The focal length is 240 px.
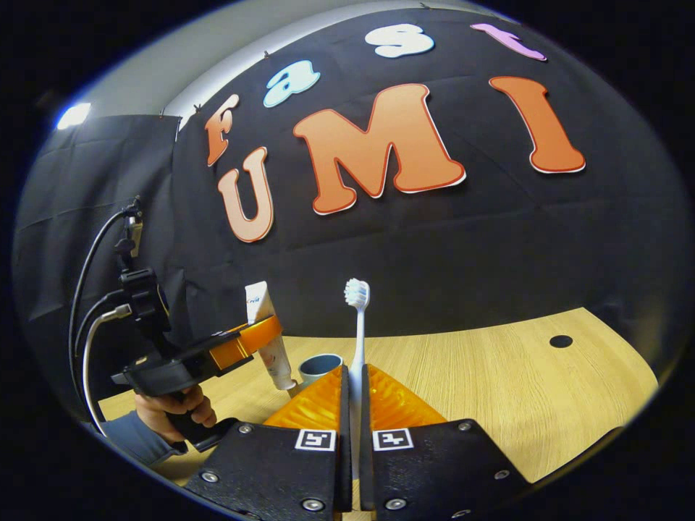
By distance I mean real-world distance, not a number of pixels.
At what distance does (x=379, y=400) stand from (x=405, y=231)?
0.43 meters

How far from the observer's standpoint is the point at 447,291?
481 millimetres

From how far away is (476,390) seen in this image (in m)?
0.27

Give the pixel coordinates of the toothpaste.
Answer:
[276, 365]

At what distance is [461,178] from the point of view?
1.278 ft

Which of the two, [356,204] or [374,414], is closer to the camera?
[374,414]

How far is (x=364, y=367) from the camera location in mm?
133

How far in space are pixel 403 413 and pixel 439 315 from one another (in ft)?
1.55

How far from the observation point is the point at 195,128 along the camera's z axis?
738 millimetres

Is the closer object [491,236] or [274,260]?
[491,236]

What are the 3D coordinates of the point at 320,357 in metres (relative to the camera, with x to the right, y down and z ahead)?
(-0.045, 0.178, 0.344)

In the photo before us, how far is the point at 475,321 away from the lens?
473 mm

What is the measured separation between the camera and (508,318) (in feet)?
1.42

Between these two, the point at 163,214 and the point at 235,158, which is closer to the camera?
the point at 235,158

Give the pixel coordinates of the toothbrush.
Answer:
(357, 325)

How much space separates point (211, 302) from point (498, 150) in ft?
3.55

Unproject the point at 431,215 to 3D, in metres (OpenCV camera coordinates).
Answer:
(0.170, -0.106, 0.445)

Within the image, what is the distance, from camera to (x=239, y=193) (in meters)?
0.68

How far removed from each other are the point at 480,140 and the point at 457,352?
1.619ft
